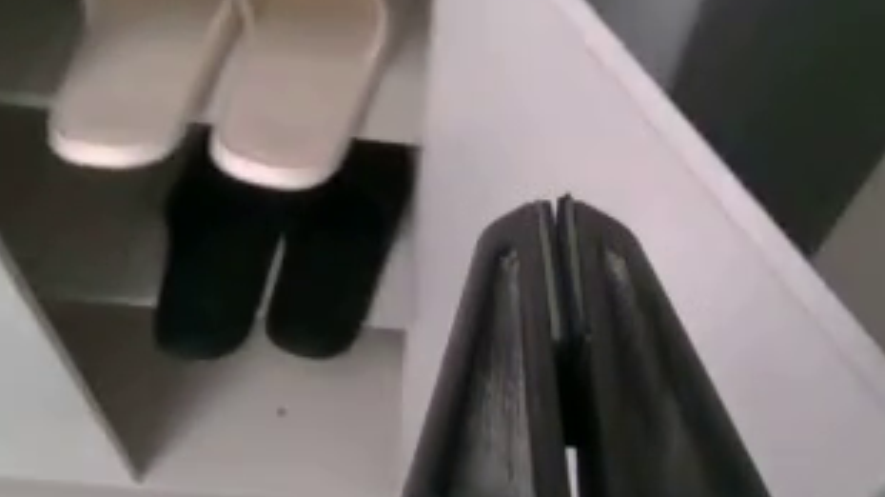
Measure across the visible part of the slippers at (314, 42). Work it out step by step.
Actual span ≈ 9.2 cm
Edge pixels: (240, 33), (387, 52)
Apparent span = √((387 - 240)² + (52 - 33)²) = 148 px
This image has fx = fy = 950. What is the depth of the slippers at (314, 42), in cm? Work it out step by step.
Depth = focal length · actual span / apparent span = 950 · 9.2 / 148 = 59.1 cm
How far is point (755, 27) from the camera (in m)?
0.658
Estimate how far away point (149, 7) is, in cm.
58.8
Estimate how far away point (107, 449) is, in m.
0.866
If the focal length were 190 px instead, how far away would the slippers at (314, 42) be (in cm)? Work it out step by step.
Depth = focal length · actual span / apparent span = 190 · 9.2 / 148 = 11.8 cm
